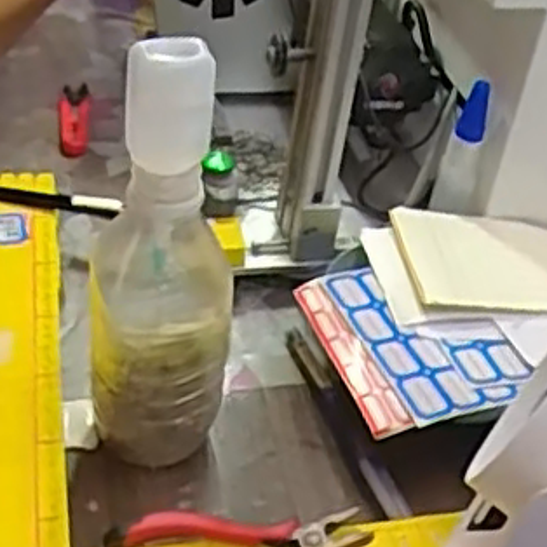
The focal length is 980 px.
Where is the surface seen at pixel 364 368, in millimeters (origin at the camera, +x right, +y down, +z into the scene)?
(48, 49, 517)

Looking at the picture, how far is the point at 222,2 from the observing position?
682mm

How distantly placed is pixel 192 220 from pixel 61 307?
0.188 meters

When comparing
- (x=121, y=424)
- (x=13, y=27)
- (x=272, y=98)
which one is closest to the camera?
(x=121, y=424)

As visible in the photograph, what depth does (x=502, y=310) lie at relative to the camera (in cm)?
55.3

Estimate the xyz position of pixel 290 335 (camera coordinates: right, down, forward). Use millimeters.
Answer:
(10, 36, 578)

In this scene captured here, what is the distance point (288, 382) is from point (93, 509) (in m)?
0.134

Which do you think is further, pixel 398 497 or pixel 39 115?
pixel 39 115

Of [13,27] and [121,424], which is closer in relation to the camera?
[121,424]

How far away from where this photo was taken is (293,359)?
1.862 ft

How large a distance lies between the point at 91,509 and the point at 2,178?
251 millimetres

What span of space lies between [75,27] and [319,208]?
17.43 inches

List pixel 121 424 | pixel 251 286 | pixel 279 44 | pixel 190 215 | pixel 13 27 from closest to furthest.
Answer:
pixel 190 215 < pixel 121 424 < pixel 279 44 < pixel 251 286 < pixel 13 27

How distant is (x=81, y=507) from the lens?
18.95 inches

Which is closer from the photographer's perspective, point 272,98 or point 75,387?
point 75,387

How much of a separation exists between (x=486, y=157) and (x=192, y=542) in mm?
290

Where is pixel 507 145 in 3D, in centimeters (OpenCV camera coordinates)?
(14.0, -7.6, 58.0)

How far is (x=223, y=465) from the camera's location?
1.662ft

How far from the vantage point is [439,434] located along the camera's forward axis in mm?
500

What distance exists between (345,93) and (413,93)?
0.141 metres

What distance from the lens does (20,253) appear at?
1.916 feet

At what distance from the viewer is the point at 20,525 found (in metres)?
0.439

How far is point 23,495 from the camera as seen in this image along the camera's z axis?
0.453 metres
